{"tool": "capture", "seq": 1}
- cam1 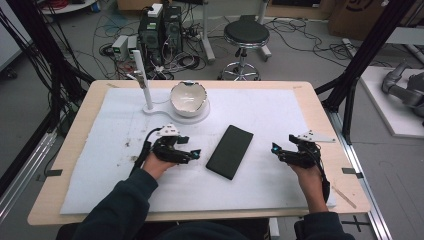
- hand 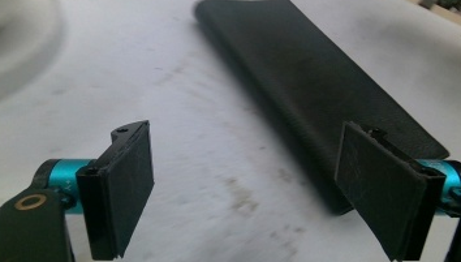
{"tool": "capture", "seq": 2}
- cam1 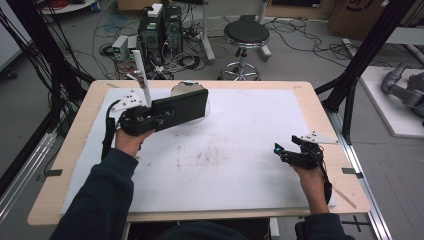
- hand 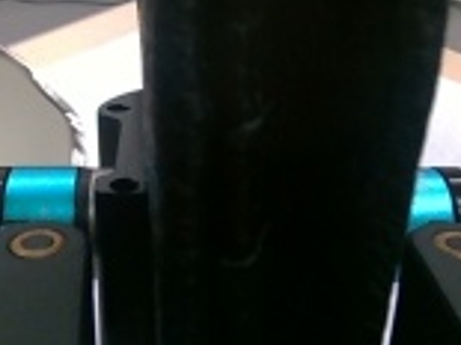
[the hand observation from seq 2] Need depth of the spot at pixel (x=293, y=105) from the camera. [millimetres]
Roughly 61mm
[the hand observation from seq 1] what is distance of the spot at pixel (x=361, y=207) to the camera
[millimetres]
Roughly 90mm
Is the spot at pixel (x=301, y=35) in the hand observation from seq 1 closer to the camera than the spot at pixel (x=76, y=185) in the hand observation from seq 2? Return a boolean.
False
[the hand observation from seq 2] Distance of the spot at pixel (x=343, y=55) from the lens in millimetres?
Roughly 60mm
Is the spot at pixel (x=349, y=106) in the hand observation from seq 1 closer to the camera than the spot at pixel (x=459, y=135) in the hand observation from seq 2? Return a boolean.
True
